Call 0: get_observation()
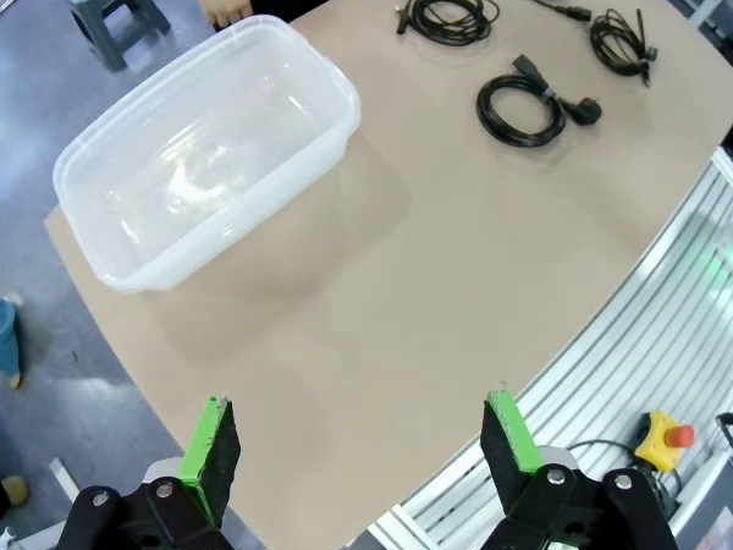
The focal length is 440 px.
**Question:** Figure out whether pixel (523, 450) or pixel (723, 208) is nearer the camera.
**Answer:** Pixel (523, 450).

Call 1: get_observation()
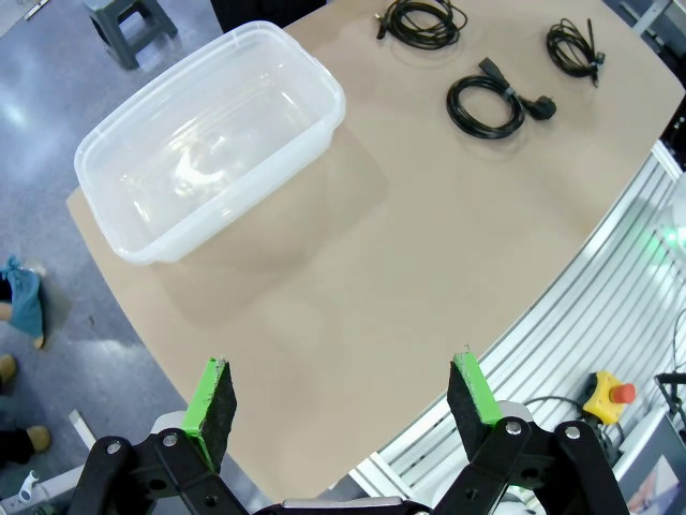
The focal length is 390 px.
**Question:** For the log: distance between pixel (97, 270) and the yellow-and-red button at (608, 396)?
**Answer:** It comes to 173.1 cm.

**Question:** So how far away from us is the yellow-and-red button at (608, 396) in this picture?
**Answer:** Looks like 55.8 cm.

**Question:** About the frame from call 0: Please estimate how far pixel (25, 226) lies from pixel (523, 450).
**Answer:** It's about 197.9 cm.

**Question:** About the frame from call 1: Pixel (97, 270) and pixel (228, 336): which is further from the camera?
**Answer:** Pixel (97, 270) sits farther back.

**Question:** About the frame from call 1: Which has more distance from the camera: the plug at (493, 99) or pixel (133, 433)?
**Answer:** Pixel (133, 433).

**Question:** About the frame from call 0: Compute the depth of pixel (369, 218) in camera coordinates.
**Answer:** Looks like 53.2 cm.

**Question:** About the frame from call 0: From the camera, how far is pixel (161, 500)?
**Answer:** Pixel (161, 500) sits about 8.7 cm away.

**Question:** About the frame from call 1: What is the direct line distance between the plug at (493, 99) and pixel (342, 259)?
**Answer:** I get 36.5 cm.

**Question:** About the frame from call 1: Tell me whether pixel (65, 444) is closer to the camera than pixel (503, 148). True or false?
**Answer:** False

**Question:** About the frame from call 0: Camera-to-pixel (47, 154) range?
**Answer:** Pixel (47, 154) sits about 150.4 cm away.

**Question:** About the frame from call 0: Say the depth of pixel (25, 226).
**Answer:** It's about 143.5 cm away.

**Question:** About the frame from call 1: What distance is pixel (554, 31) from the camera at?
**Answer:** Its depth is about 58.0 cm.

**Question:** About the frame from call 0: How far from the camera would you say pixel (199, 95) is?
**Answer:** The depth is 50.9 cm.

